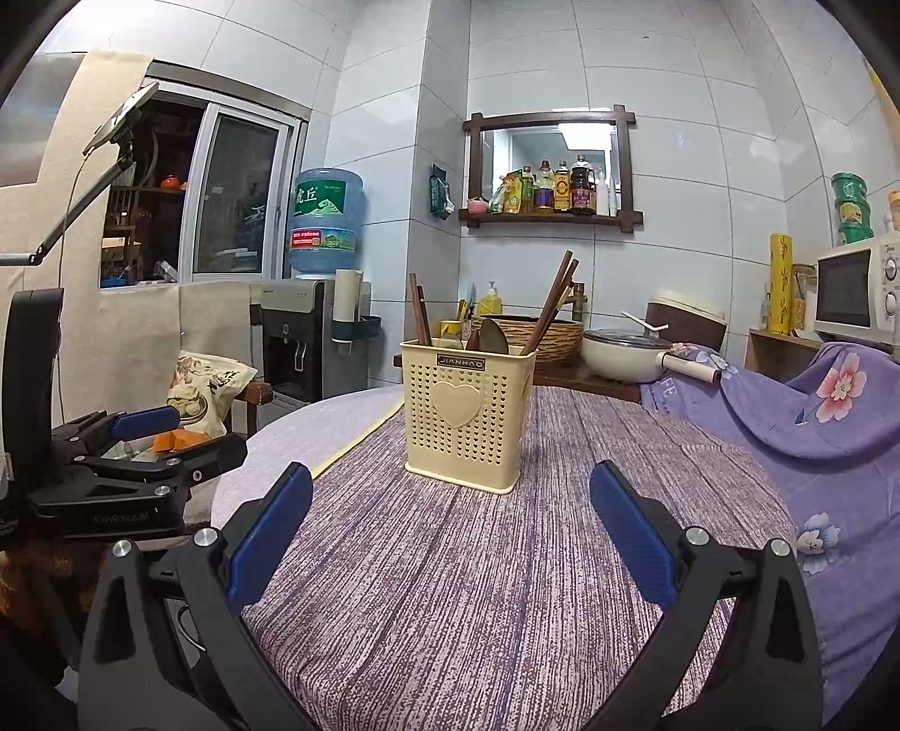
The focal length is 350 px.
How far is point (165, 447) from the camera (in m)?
0.490
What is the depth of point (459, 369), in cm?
35.4
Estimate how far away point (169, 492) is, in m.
0.088
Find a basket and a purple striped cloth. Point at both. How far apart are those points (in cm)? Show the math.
Basket: at (467, 402), depth ≈ 35.6 cm
Purple striped cloth: at (420, 603), depth ≈ 20.2 cm
Gap in the image plane ≈ 13.5 cm
Depth gap = 35.6 − 20.2 = 15.4 cm
Total distance = √(gap in the image plane² + depth gap²) = √(13.5² + 15.4²) = 20.5 cm
